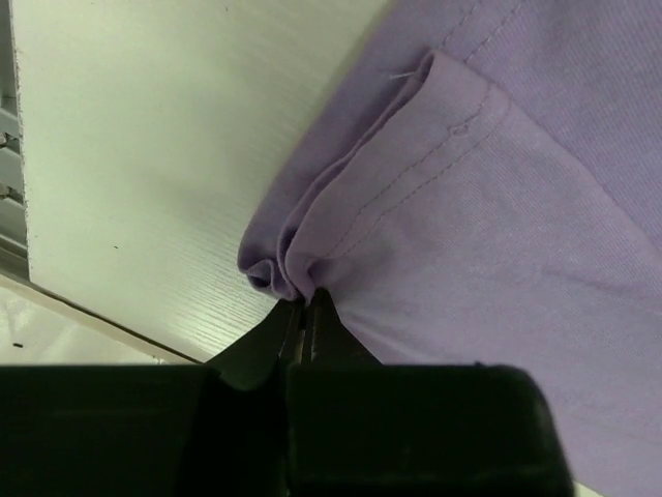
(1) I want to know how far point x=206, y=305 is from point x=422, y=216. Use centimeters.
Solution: 9.9 cm
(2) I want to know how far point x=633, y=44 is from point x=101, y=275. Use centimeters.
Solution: 18.7 cm
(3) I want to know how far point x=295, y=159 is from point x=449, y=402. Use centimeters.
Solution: 9.0 cm
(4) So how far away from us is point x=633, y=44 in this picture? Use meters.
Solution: 0.079 m
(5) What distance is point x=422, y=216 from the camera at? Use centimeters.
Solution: 11.7 cm
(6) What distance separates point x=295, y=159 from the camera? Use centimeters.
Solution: 11.3 cm
